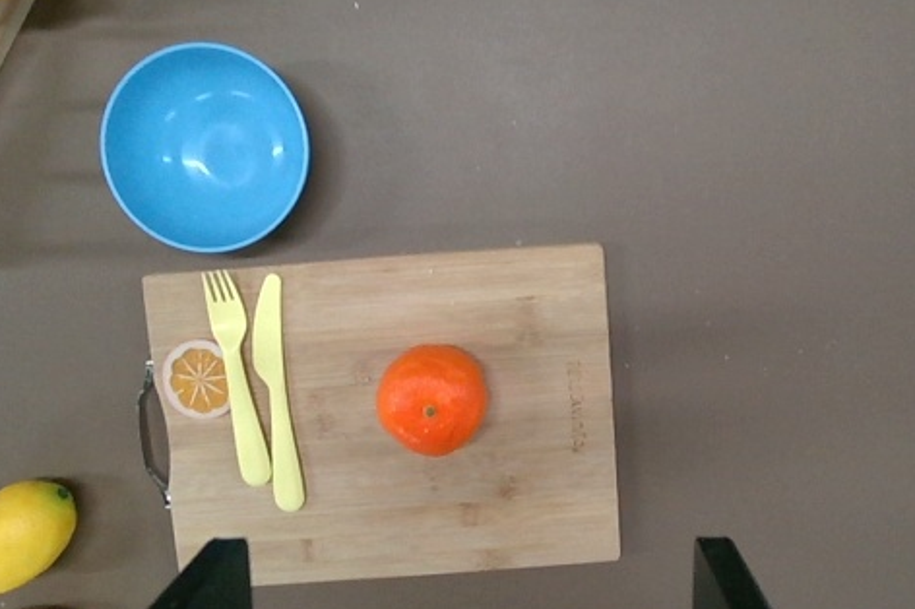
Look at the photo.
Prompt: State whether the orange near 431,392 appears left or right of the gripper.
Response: left

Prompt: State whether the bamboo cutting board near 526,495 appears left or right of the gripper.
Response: right

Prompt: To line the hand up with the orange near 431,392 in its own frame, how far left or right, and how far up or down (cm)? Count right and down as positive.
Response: [-4.8, 4.3]

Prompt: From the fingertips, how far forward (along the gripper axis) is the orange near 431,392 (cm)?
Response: 31.2

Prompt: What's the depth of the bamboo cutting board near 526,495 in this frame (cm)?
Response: 54.4

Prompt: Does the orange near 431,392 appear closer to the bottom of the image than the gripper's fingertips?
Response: no

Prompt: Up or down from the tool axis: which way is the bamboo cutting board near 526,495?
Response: down

